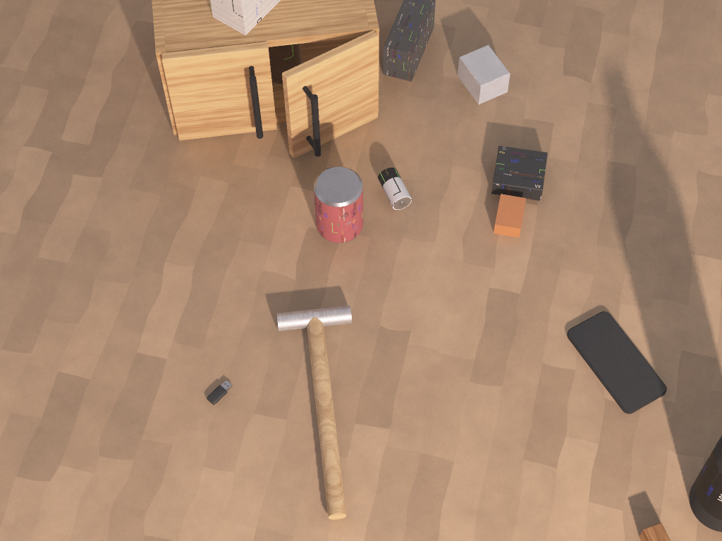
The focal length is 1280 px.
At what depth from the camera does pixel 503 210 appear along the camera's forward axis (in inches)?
78.49

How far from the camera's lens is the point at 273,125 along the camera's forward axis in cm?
209.4

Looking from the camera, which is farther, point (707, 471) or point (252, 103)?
point (252, 103)

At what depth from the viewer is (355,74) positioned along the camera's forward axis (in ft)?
6.521

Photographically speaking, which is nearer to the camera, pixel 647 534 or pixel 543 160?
pixel 647 534

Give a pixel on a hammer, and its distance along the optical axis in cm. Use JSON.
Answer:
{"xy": [323, 394], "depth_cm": 183.5}

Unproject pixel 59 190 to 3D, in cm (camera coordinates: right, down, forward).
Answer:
(-48.3, -12.8, 205.0)

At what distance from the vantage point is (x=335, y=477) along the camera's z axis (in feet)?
5.807

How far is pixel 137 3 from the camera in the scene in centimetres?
225.2

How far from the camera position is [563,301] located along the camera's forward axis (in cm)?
193.9

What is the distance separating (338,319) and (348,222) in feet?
0.502

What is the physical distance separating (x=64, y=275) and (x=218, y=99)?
36.5 centimetres

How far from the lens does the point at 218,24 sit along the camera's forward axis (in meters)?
1.956

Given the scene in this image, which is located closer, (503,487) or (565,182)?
(503,487)

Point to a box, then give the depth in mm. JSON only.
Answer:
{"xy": [519, 172], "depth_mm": 2023}

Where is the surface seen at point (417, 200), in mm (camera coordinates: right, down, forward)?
(89, -112, 2035)

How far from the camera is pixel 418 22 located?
2132mm

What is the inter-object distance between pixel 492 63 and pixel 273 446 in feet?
2.441

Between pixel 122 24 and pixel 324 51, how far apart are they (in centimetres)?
36.2
